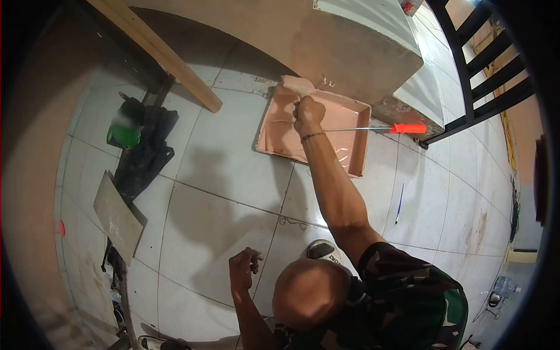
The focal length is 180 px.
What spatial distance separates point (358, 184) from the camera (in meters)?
0.586

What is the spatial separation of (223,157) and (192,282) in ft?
1.621

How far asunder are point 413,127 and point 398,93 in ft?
0.493

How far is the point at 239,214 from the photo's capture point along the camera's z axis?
0.583 metres

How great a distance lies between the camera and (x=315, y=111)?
352 mm

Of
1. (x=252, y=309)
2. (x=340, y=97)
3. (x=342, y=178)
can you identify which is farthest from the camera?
(x=340, y=97)

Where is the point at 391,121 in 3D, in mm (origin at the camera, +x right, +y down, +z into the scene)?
(479, -239, 589)

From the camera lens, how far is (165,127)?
0.551m

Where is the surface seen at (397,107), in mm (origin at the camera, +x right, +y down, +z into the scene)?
(430, -252, 475)

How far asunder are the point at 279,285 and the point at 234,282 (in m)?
0.194

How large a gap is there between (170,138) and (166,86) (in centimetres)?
26.2

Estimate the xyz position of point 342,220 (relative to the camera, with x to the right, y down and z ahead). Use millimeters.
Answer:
(128, 74, 310)

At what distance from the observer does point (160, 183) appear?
1.984 ft

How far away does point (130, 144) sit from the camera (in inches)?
22.65

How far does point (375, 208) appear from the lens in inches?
22.87

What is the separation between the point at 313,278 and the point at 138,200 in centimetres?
73.9

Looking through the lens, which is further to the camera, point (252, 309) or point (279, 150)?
point (279, 150)

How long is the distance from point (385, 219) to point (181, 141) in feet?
2.747

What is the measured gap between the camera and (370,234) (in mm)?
248

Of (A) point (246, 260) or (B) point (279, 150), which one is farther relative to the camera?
(B) point (279, 150)

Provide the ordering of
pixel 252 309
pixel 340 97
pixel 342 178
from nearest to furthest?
pixel 342 178 → pixel 252 309 → pixel 340 97

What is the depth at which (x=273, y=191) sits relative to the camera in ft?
1.943

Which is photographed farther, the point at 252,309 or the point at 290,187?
the point at 290,187
